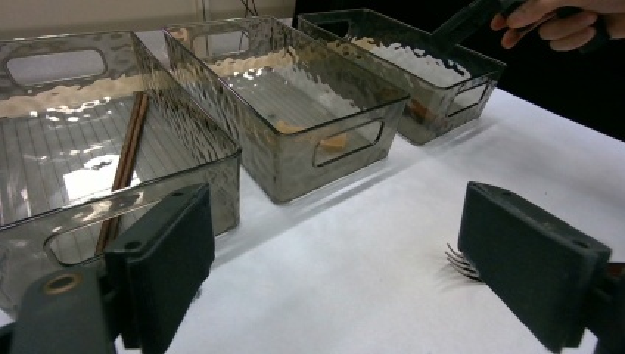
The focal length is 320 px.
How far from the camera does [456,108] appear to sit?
0.387 metres

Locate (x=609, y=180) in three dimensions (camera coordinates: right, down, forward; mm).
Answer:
(354, 4, 378)

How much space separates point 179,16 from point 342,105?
22.73 inches

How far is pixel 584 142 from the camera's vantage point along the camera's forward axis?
0.442 m

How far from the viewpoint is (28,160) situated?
28.8cm

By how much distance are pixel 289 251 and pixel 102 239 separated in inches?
5.33

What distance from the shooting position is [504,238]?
8.1 centimetres

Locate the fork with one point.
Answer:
[459, 261]

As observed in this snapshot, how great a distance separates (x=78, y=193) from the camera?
266mm

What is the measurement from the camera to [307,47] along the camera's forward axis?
412mm

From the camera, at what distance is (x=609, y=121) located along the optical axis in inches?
23.33

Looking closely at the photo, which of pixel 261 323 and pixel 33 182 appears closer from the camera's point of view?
pixel 261 323

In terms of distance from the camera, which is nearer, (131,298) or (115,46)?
(131,298)

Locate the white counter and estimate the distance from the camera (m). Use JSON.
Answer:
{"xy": [354, 244], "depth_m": 0.263}

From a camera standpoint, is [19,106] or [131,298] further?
[19,106]

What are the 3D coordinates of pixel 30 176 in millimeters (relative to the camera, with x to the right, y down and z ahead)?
(-244, -1, 275)

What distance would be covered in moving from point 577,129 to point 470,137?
0.197m

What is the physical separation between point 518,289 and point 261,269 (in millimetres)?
185

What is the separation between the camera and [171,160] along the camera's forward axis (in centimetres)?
31.0
